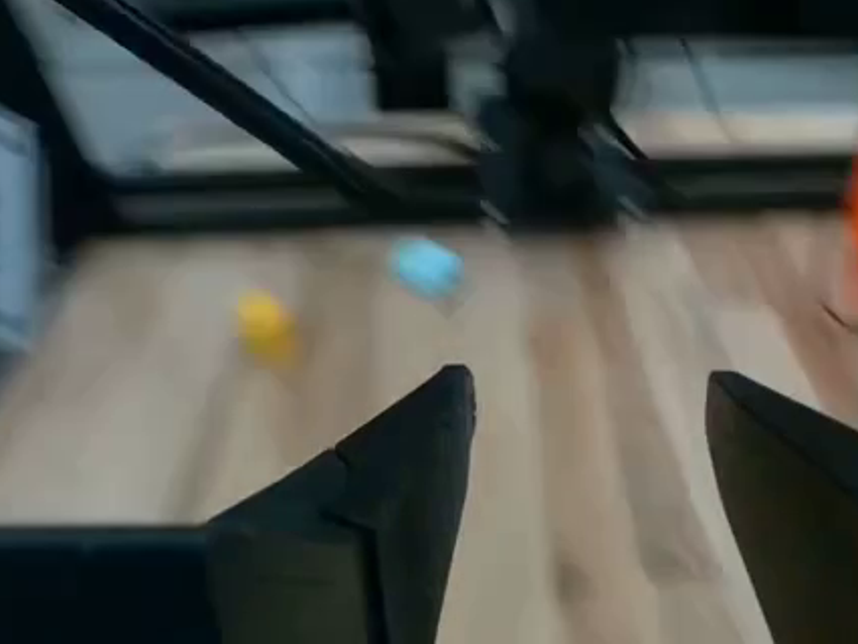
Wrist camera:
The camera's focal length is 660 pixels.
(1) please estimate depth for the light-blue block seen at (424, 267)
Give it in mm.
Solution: It's about 461 mm away.
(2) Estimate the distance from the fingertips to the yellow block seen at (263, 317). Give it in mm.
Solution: Around 336 mm, I'd say.
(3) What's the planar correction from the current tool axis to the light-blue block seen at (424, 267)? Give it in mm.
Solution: Aligning the claw with the light-blue block seen at (424, 267) in gripper coordinates takes 85 mm left and 96 mm down.
